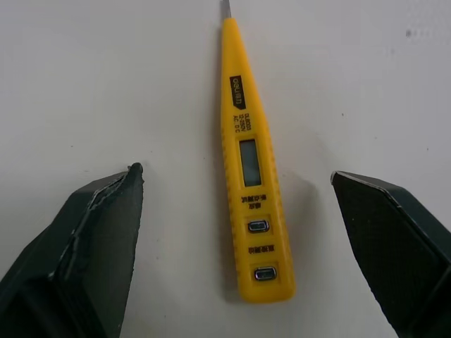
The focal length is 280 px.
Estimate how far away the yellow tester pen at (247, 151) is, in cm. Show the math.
True size ~ 1.7 cm
Edges: (224, 155), (271, 148)
Size in the image = sqrt((271 - 224)**2 + (155 - 148)**2) = 48 px
Depth = focal length * true size / size in the image = 280 * 1.7 / 48 = 9.9 cm
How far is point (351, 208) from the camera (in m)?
0.086
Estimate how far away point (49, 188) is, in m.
0.098
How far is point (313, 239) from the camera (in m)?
0.098
